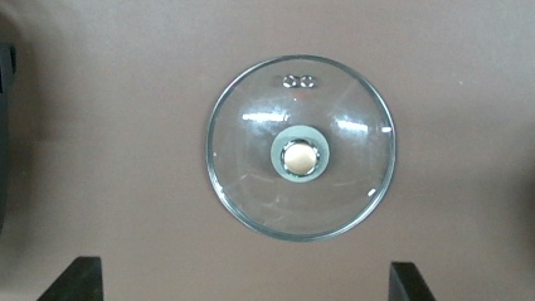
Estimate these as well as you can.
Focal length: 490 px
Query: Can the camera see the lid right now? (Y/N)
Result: Y.
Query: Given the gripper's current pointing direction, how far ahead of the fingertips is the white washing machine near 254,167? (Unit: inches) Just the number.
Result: Not in view.
